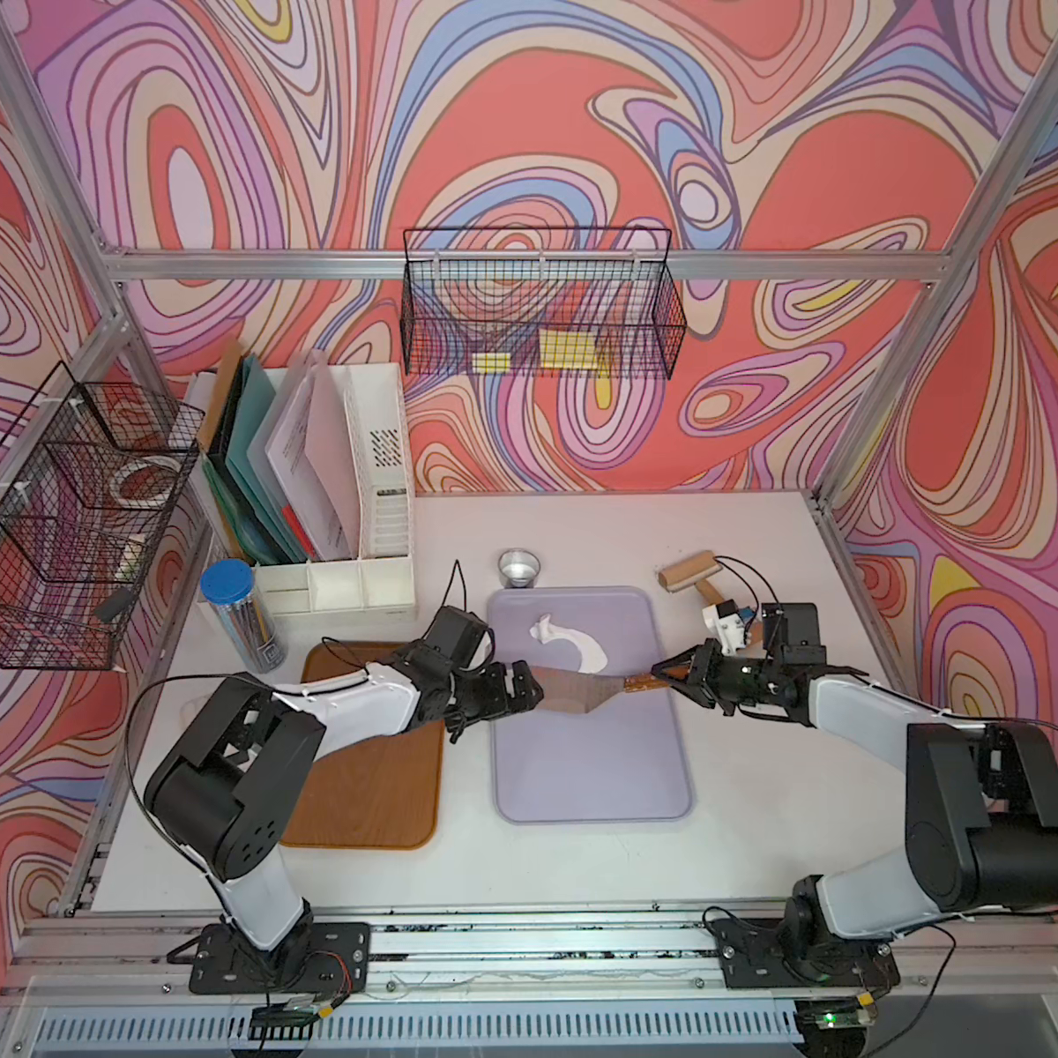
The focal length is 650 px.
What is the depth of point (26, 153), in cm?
77.7
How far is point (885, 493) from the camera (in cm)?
108.8
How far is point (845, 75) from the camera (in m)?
0.77
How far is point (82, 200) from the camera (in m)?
0.84
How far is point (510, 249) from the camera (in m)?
0.92
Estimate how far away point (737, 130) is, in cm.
81.1
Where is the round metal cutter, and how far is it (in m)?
(517, 566), 1.112 m
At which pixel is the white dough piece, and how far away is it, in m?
(588, 659), 0.992 m
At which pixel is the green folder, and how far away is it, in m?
(270, 540), 0.974 m
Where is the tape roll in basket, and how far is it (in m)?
(118, 481), 0.878 m
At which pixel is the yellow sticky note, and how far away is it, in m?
(558, 348), 0.917 m
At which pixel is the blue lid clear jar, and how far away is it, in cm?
(247, 621), 89.3 cm
